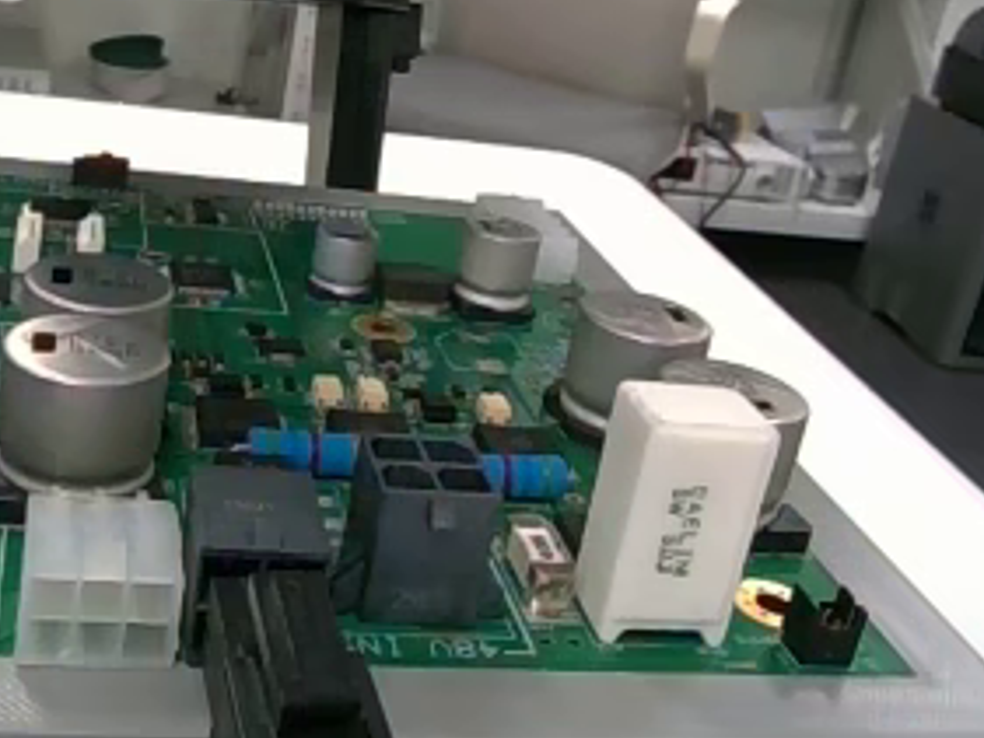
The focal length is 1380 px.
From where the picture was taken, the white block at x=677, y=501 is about thirteen centimetres away.
